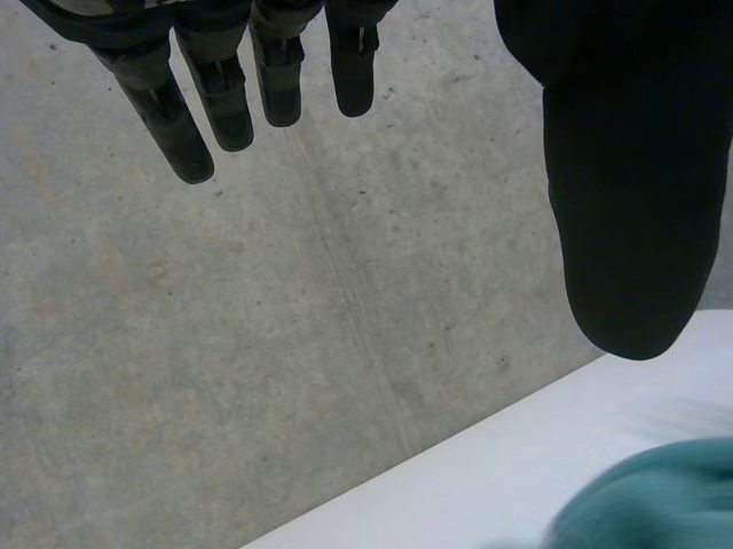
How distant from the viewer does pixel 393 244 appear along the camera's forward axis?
0.731 m

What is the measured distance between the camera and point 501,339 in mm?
777

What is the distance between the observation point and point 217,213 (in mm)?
655

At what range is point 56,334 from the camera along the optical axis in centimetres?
59.0

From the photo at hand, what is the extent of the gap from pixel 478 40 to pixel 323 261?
1.602 feet

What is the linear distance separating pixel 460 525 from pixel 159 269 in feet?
1.692

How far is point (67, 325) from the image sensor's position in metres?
0.593

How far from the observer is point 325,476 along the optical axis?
2.225 feet

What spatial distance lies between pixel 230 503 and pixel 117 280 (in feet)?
1.157

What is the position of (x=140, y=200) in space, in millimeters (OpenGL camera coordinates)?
(-318, 109, -626)

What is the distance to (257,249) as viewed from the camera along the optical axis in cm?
66.8

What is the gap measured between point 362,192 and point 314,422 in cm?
36.5

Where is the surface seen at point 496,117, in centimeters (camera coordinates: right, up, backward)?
(23.0, 28.8, -79.9)

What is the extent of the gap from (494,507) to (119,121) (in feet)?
2.322

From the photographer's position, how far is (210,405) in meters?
0.638

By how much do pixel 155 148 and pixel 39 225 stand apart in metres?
0.182

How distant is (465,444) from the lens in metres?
0.698

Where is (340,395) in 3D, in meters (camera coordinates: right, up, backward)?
(-0.041, -0.180, -0.692)
